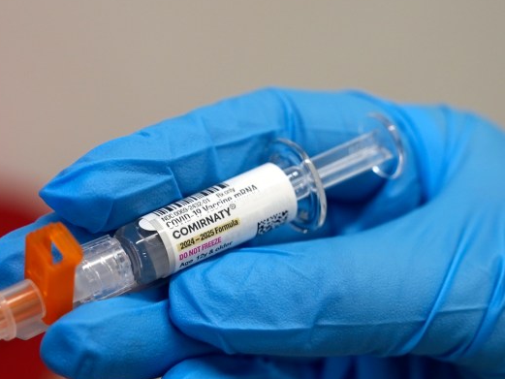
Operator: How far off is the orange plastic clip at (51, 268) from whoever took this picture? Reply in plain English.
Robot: Roughly 6.8 in from the viewpoint.
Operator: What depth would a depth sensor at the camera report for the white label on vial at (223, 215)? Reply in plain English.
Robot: It's about 7.3 in away.
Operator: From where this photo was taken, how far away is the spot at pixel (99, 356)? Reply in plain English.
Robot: I'd estimate 7.1 in.
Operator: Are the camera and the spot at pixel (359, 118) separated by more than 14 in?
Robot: No.
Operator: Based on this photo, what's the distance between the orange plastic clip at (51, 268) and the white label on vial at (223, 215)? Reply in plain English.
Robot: That's roughly 1.3 in.
